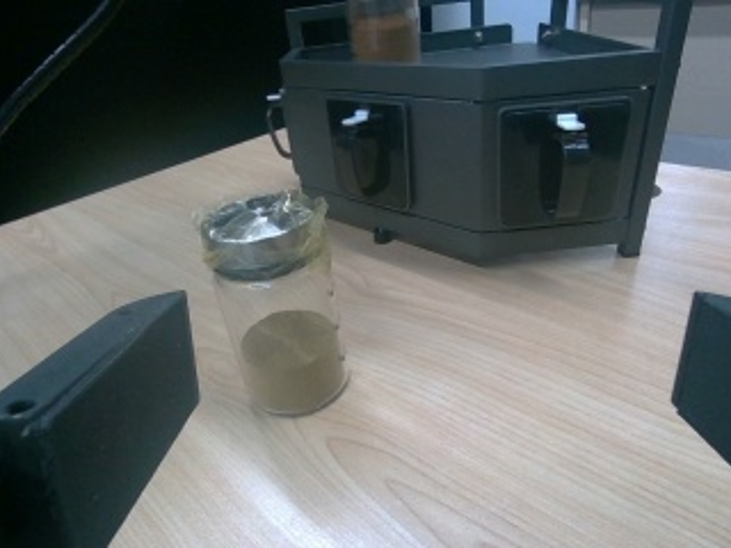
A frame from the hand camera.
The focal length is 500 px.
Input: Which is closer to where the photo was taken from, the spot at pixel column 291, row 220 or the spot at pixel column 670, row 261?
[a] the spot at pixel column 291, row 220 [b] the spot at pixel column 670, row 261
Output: a
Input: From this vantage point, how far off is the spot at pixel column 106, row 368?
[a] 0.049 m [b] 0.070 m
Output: b
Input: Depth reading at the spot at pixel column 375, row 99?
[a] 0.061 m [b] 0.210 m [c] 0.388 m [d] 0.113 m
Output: c
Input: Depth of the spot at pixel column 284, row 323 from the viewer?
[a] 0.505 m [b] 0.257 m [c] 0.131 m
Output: b
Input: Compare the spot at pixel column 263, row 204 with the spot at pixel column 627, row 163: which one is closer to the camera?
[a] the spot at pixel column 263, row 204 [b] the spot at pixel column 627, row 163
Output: a
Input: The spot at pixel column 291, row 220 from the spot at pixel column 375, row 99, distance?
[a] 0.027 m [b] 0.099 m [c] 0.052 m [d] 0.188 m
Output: d
